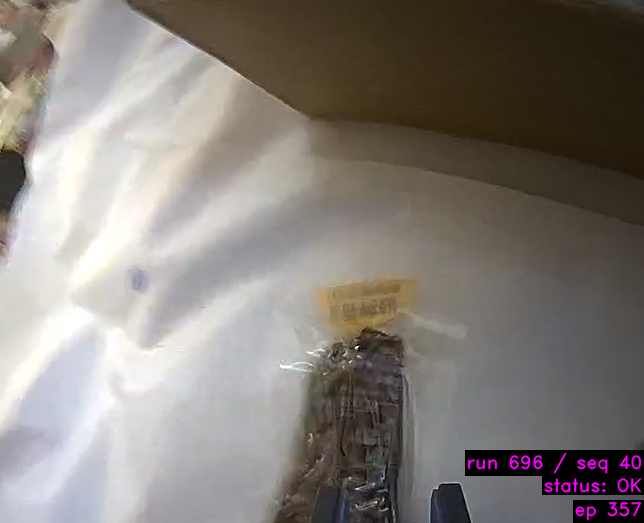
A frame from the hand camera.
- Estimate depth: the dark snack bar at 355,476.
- Approx. 0.127 m
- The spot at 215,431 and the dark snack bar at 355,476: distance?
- Approx. 0.054 m
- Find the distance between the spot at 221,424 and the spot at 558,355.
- Approx. 0.102 m
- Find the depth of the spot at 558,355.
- Approx. 0.125 m
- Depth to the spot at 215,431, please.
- Approx. 0.161 m
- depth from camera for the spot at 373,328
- Approx. 0.150 m
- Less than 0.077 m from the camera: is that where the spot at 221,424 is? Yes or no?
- No
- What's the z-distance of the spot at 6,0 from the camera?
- Approx. 1.713 m
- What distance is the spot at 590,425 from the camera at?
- Approx. 0.115 m
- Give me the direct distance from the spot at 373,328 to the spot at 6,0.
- Approx. 2.323 m
